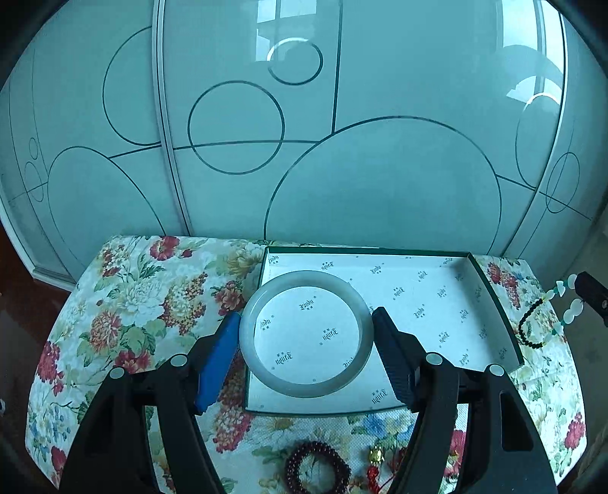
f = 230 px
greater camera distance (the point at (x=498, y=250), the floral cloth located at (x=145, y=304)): point at (x=498, y=250)
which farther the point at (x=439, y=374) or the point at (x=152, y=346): point at (x=152, y=346)
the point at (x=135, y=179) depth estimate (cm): 34
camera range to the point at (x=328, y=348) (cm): 24
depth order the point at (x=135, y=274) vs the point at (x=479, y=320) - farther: point at (x=135, y=274)
